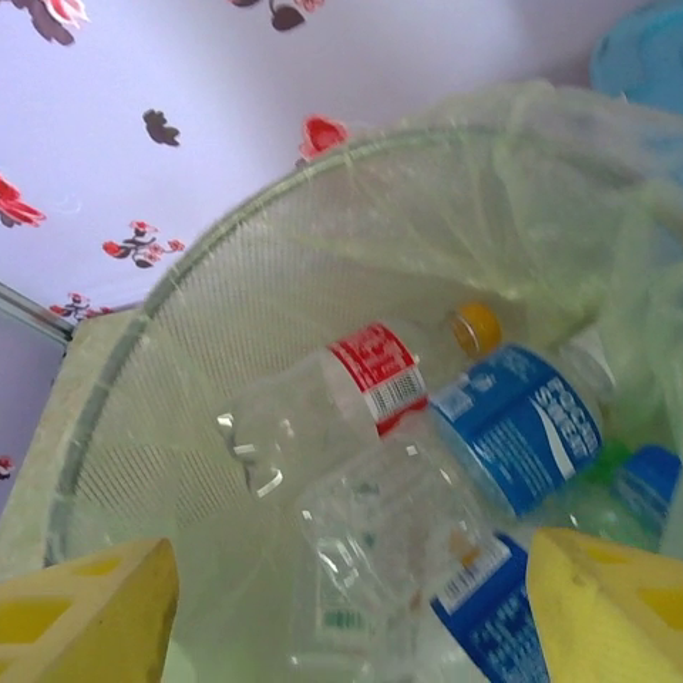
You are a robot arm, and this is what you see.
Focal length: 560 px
is the binned bottles at <515, 420> on the gripper's right side
=> Yes
If we only count the gripper's forward direction, how far is the binned bottles at <515, 420> from the fingertips? Tell me briefly.
=> Close to 11.4 cm.
